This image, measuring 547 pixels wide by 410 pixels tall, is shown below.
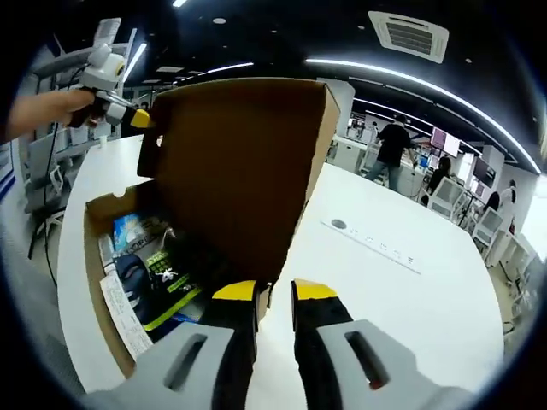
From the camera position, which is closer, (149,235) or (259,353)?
(259,353)

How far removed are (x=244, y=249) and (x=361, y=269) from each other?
0.242 meters

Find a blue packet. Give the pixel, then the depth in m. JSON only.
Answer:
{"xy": [128, 232], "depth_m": 0.231}

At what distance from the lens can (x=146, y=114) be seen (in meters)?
0.216

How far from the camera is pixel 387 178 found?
2.361m

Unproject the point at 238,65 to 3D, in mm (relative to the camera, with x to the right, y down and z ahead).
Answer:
(-1107, -4203, 4284)

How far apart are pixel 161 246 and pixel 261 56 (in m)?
5.270

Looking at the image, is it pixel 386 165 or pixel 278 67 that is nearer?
pixel 386 165

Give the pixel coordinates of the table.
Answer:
[410,325]

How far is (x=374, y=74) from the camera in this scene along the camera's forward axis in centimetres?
317.5

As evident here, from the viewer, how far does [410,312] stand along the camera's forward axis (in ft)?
0.660

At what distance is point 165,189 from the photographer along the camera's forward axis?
0.265m

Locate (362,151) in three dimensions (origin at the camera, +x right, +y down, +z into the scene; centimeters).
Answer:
(148.0, -84.4, 267.0)

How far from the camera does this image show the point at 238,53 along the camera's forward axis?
3.514 m

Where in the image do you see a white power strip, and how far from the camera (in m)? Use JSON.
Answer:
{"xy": [375, 249], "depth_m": 0.354}

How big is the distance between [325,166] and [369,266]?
26.63 inches

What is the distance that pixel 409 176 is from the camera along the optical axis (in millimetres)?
2170

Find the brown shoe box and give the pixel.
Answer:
[92,256]

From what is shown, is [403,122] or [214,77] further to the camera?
[214,77]

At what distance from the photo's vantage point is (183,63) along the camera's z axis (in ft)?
12.812

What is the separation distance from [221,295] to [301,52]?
4680 mm
